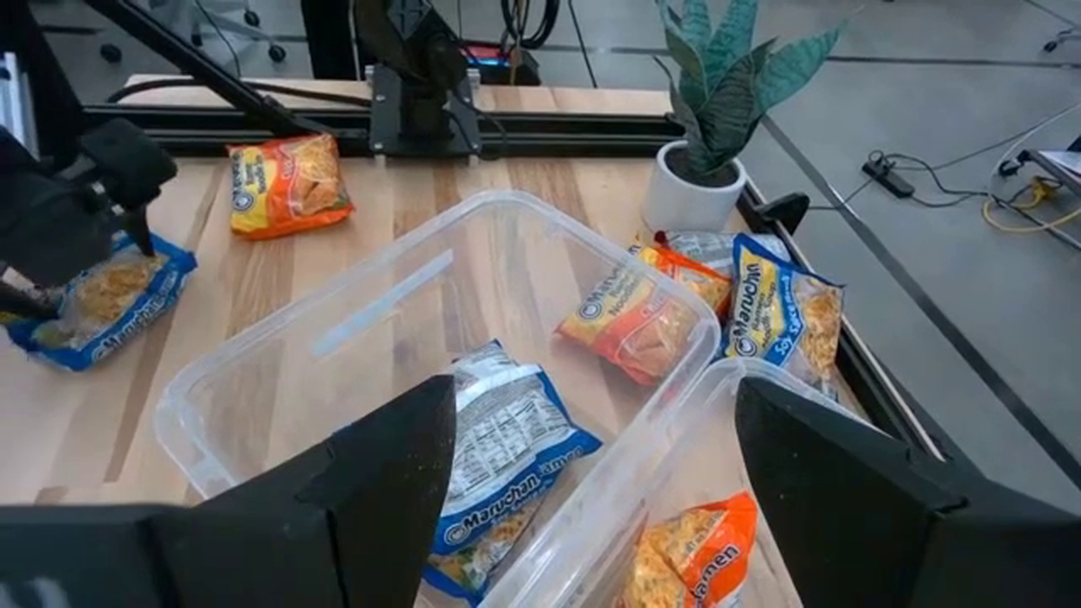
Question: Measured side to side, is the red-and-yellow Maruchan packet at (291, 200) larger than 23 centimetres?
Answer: nope

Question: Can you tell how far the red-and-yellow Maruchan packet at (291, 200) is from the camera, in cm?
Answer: Looks like 52.4 centimetres.

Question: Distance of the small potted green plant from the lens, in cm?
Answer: Close to 47.2 centimetres.

